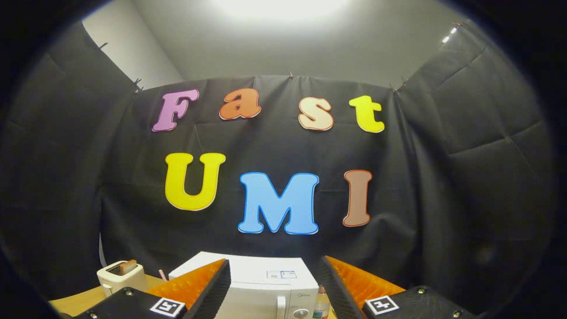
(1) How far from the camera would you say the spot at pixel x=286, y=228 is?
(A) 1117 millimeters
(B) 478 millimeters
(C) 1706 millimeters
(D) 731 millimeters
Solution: D
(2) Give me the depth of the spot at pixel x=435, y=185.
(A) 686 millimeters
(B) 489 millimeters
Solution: A
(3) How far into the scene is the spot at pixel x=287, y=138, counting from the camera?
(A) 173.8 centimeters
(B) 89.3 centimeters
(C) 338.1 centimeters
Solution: B
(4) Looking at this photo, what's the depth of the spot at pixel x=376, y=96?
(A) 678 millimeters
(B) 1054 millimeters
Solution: B
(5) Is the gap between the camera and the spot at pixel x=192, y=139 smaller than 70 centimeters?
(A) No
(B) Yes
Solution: A
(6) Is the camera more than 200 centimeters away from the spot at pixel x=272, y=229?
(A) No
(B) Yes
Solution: A
